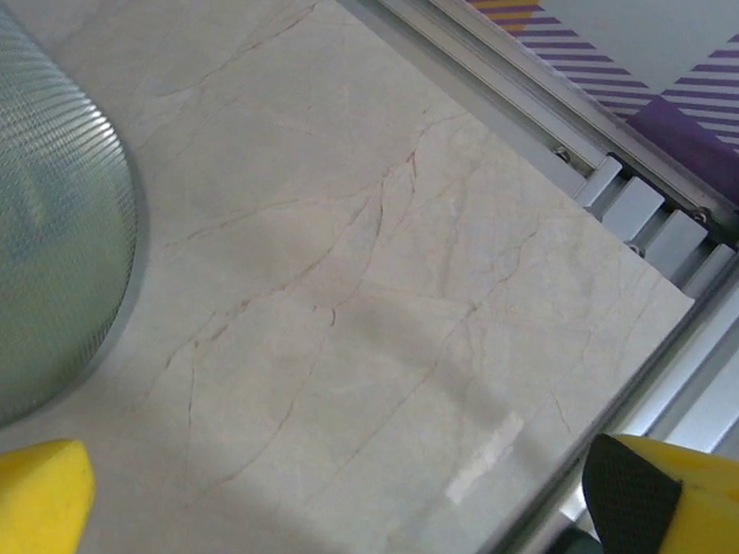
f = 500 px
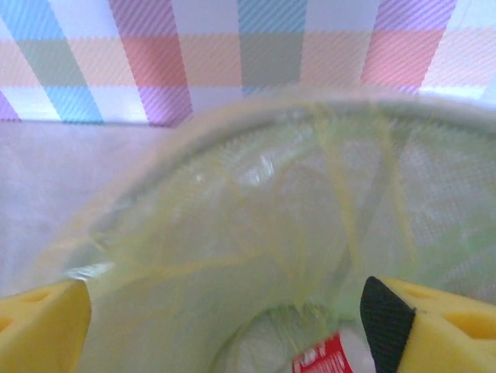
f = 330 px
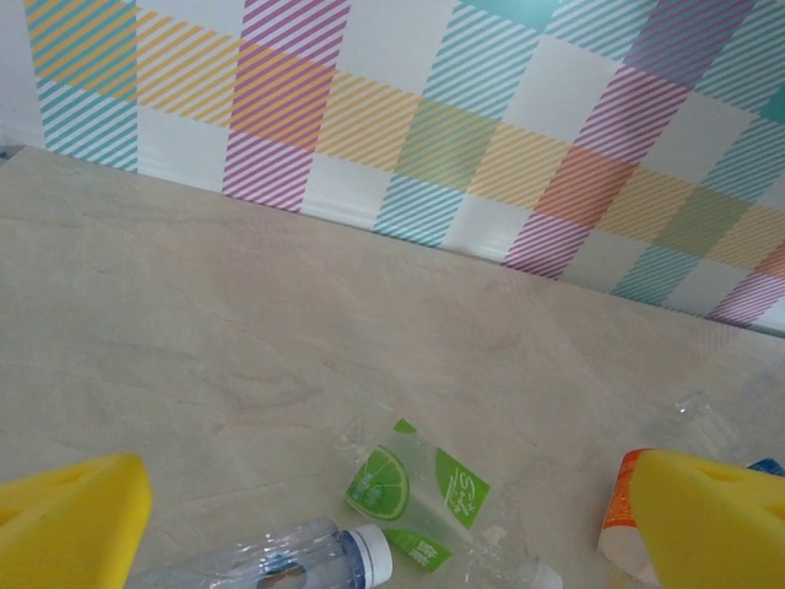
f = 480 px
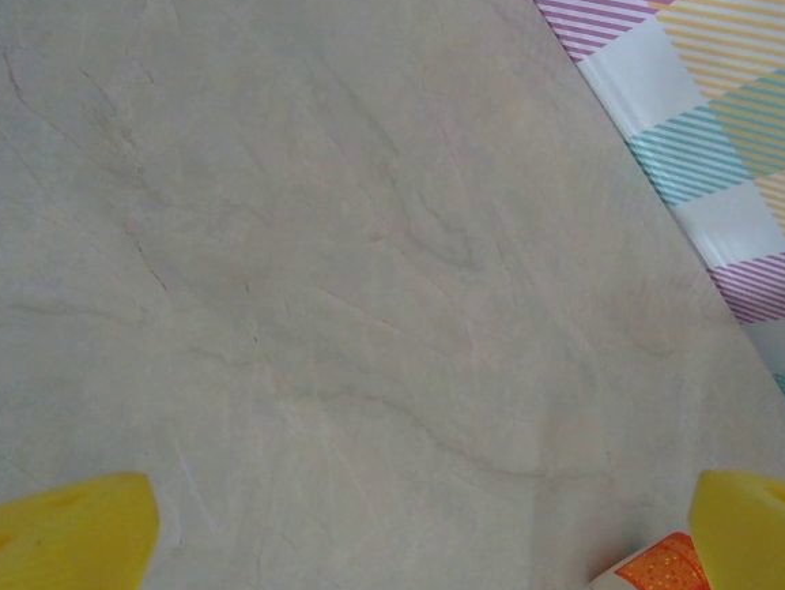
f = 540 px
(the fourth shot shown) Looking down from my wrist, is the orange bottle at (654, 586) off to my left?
No.
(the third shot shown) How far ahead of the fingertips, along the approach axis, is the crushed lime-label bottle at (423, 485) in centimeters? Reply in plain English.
The crushed lime-label bottle at (423, 485) lies ahead of the gripper tips, along the gripper axis, by 14.2 cm.
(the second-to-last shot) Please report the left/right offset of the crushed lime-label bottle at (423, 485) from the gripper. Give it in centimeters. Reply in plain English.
To be in line with the crushed lime-label bottle at (423, 485), the fingertips should slide 2.3 cm right.
